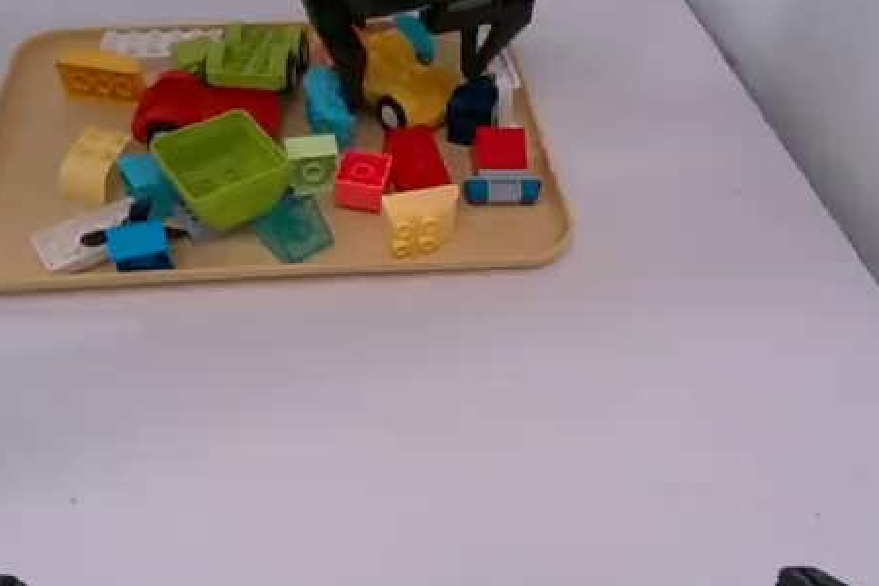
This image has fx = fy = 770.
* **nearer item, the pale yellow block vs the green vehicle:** pale yellow block
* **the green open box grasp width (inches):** 2.7
